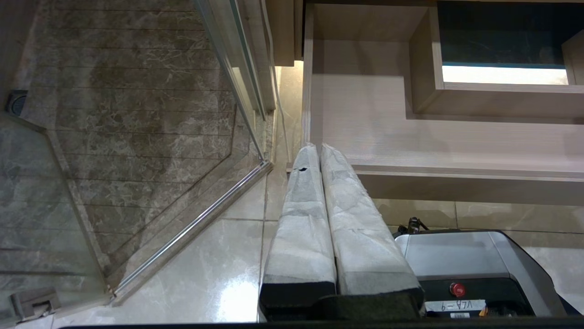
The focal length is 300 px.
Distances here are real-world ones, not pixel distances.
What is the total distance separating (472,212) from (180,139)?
3.085 ft

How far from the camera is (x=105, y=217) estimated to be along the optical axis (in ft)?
2.937

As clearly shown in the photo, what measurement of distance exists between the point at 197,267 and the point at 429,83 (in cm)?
77.5

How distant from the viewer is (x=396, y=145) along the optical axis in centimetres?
69.5

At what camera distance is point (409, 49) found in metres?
0.737

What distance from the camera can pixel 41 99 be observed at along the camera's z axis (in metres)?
0.997

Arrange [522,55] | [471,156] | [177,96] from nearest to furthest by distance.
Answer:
[471,156] < [522,55] < [177,96]

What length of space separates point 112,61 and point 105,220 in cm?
55.2

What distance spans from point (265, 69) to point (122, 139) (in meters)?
0.547

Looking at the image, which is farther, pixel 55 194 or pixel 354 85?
pixel 55 194

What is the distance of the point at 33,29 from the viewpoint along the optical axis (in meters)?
1.079

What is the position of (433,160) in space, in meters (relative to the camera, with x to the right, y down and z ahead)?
(0.332, -0.027, 0.686)

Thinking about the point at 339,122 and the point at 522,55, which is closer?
the point at 339,122

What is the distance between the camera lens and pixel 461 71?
0.772 m

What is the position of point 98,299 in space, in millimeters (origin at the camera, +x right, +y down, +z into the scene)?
(-488, 325, 758)

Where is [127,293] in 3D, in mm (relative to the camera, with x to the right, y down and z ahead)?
(-459, 342, 836)

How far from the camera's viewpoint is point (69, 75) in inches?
40.21

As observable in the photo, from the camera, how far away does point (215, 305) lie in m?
0.847

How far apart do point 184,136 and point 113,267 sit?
435mm

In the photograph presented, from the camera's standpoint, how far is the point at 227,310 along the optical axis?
844mm

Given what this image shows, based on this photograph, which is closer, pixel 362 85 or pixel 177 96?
pixel 362 85

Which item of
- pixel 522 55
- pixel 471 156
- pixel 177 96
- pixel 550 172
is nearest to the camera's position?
pixel 550 172

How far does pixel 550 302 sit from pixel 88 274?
3.551 ft
